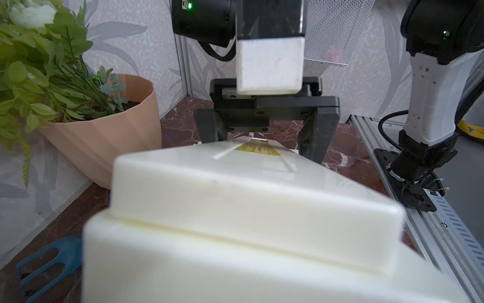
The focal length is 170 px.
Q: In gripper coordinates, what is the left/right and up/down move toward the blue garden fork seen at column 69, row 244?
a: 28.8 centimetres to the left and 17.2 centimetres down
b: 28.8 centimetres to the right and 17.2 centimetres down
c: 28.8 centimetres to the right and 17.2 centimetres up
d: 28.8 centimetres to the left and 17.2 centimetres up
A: a
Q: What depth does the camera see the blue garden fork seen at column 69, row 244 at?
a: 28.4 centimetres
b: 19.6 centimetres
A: a
